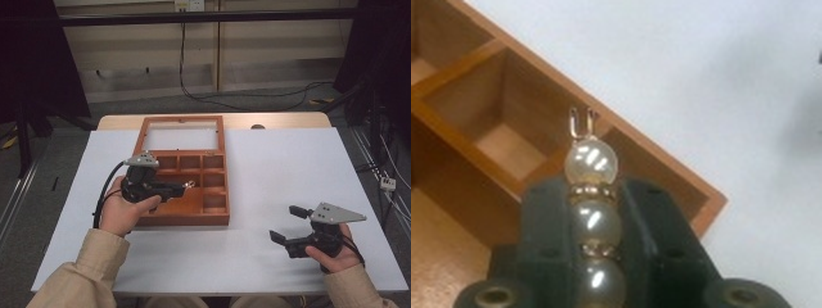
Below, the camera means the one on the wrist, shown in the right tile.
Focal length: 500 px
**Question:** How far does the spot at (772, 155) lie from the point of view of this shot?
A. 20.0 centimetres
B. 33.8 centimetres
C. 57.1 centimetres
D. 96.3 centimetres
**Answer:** B

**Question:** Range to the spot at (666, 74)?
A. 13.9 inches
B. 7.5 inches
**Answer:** A

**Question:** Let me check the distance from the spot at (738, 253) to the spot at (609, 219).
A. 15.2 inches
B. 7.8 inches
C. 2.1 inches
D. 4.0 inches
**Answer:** B

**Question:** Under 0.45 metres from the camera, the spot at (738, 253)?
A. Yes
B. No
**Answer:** A

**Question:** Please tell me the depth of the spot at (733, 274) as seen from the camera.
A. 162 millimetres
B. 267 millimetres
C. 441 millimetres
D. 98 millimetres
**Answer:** B

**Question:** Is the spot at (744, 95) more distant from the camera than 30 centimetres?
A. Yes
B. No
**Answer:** A

